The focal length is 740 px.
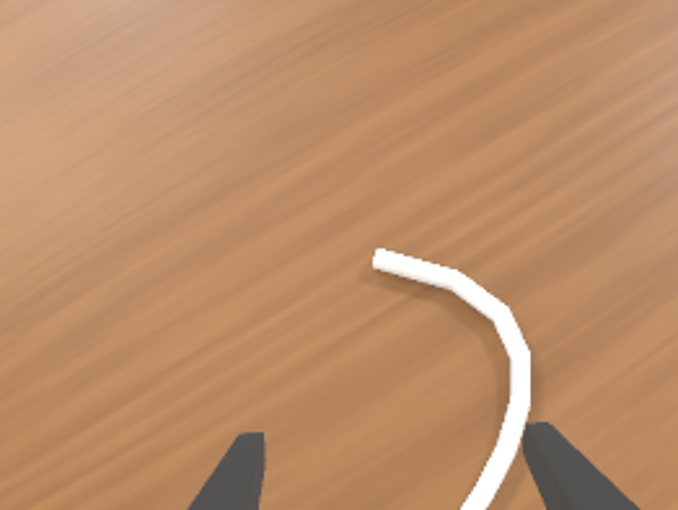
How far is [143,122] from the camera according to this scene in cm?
24.1

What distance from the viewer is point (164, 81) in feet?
0.807

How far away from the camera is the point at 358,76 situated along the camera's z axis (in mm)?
238

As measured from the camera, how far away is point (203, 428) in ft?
0.668

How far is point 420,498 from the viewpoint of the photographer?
191 millimetres
